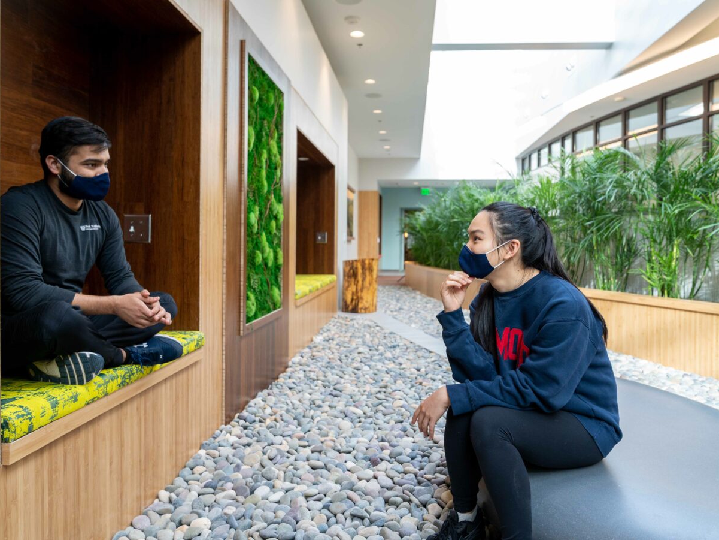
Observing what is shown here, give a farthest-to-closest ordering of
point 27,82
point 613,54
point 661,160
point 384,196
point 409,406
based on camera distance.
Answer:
point 384,196, point 613,54, point 661,160, point 409,406, point 27,82

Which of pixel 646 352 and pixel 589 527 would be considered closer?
pixel 589 527

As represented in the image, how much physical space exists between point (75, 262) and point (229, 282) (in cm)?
105

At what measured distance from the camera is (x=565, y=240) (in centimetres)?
606

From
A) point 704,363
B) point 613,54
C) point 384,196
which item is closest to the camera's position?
point 704,363

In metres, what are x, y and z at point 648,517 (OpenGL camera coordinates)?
(0.66, -0.57, -1.29)

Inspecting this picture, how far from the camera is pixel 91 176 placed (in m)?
1.85

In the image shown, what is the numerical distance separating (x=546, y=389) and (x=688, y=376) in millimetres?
3183

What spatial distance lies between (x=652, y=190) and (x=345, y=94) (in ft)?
16.4

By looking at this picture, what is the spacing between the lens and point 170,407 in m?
2.25

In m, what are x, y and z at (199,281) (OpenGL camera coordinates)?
(-0.72, -0.05, -2.54)

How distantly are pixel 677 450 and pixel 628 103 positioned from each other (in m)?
9.72

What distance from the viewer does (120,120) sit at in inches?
102

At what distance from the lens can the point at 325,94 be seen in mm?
6569

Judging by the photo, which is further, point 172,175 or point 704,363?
point 704,363

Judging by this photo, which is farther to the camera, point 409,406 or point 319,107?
point 319,107

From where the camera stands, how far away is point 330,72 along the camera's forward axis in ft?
23.0

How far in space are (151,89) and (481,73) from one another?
1484 cm

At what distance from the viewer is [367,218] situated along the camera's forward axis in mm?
16139

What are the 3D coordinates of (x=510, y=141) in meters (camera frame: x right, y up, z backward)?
(4.26, 3.62, -15.87)

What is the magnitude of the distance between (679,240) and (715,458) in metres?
3.68

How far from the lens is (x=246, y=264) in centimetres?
319

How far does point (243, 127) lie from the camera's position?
310 cm
